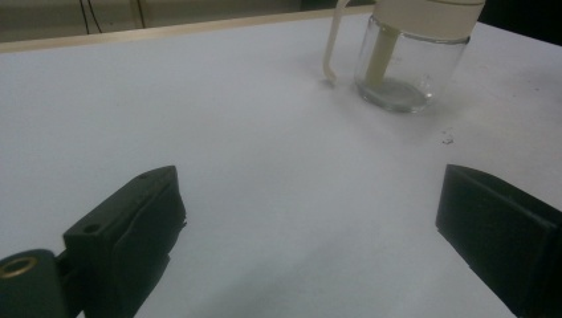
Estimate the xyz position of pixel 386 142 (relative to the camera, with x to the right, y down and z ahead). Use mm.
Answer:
(85, -14, 232)

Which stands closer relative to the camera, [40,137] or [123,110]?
[40,137]

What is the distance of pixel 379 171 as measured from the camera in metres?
0.205

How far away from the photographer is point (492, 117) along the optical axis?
28.0 centimetres

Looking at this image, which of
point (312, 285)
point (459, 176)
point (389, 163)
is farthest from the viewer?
point (389, 163)

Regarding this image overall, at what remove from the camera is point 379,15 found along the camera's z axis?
234 millimetres

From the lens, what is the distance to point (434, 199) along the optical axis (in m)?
0.191

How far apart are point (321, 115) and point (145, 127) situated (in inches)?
5.62

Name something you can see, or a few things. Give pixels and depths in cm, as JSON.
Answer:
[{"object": "jar", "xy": [411, 62], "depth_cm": 23.6}]

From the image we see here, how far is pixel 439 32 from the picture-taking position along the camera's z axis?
0.710ft

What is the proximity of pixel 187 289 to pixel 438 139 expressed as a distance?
0.221 metres

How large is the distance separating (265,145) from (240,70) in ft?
0.397

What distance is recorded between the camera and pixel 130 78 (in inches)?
10.57

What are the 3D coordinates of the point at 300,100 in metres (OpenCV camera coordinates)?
(0.018, -0.055, 0.268)

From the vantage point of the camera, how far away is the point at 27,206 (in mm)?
157

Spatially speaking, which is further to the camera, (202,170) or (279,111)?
(279,111)

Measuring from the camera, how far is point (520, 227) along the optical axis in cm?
5.9

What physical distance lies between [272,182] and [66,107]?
177 millimetres
